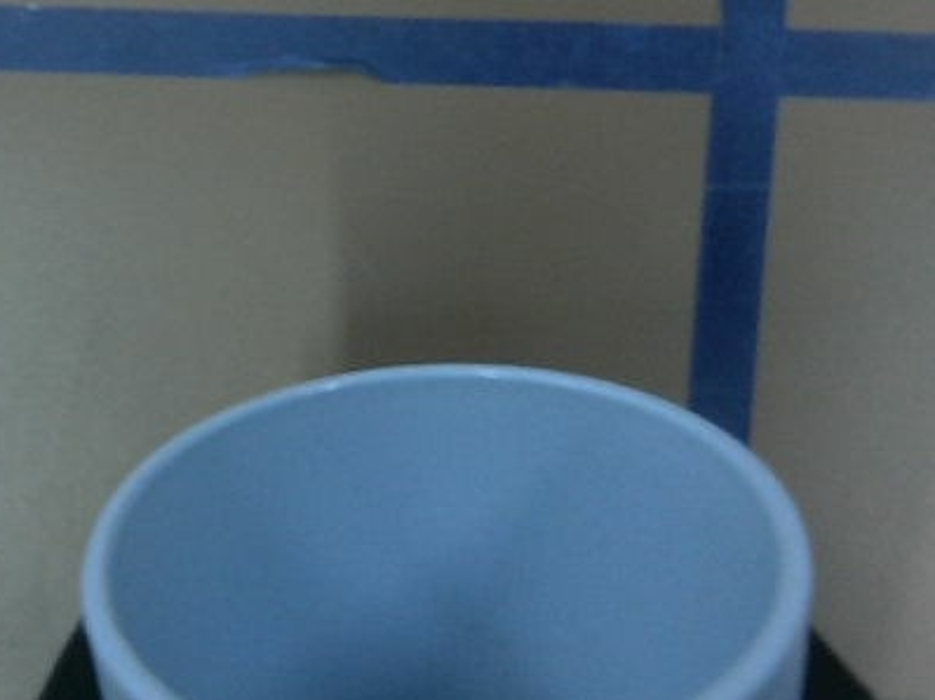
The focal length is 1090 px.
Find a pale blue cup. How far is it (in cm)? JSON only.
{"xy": [402, 576], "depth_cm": 16.2}
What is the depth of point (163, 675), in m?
0.135
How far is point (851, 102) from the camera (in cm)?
16.4
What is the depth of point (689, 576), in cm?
14.5
